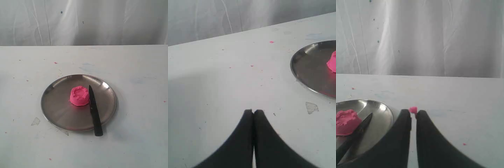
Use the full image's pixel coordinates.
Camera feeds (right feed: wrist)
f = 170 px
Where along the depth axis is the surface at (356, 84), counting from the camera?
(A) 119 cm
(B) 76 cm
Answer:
(B)
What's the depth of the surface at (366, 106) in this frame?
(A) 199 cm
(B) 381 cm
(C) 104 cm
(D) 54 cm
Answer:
(D)
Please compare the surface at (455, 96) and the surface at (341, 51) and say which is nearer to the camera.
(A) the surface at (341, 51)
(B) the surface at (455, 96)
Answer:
(B)
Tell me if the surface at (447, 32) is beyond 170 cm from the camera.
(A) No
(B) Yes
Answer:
(A)
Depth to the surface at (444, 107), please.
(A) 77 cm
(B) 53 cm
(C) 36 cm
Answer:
(B)
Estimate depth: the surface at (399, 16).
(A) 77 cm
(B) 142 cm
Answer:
(A)
